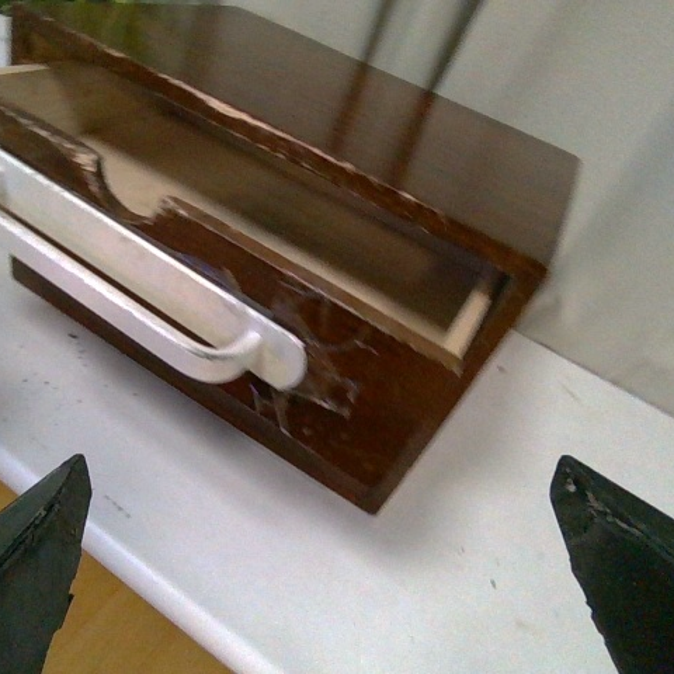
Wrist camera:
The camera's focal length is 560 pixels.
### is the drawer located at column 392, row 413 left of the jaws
nope

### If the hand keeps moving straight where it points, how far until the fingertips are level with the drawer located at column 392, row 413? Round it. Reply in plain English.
The fingertips would draw even with the drawer located at column 392, row 413 after a forward move of 11 centimetres.

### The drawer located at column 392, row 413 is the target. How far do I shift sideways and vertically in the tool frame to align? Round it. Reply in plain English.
In the tool frame, pointing the fingers straight at the drawer located at column 392, row 413 calls for a shift of 4 centimetres to the right and 7 centimetres down.

